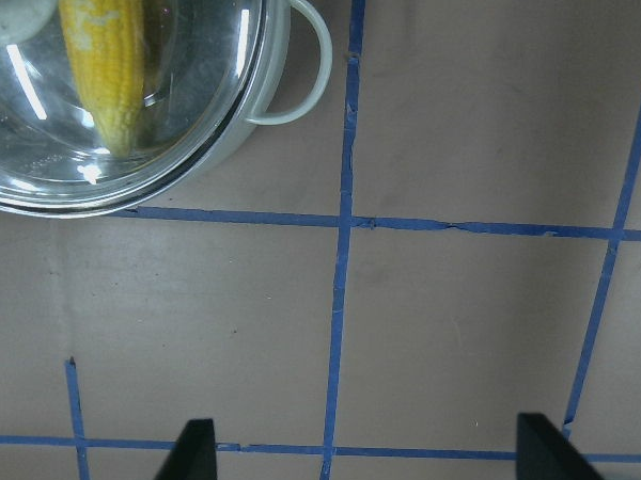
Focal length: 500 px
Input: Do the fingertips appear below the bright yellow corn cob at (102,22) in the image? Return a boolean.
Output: True
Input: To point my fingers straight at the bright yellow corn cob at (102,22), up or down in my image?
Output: Up
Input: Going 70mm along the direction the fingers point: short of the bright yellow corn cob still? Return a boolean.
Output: True
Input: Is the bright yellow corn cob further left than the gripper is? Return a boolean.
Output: True
